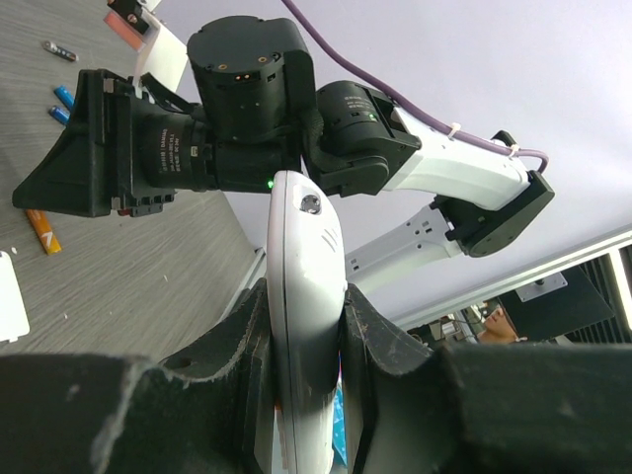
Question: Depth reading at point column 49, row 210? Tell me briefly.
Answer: Around 0.286 m.

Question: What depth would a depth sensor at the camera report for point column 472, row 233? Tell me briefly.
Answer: Approximately 0.450 m.

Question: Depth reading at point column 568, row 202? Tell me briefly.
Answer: It's about 0.832 m away.

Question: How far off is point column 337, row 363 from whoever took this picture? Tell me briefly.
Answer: Roughly 0.107 m from the viewpoint.

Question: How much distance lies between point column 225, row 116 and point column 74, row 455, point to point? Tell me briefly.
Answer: ~0.225 m

